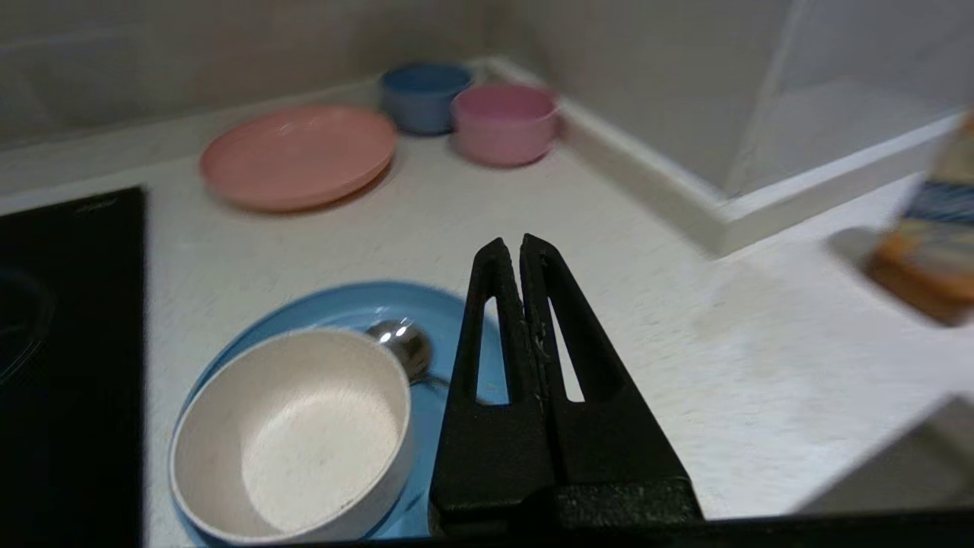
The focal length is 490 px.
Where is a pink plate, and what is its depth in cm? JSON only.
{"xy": [300, 156], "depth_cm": 56.2}
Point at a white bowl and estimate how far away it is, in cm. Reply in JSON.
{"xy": [293, 433], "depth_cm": 29.6}
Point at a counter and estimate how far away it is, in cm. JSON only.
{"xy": [684, 305], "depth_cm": 40.8}
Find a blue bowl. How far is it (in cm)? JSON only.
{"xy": [421, 96], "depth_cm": 58.5}
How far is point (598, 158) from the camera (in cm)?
55.0
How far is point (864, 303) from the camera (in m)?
0.41
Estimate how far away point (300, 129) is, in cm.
59.2
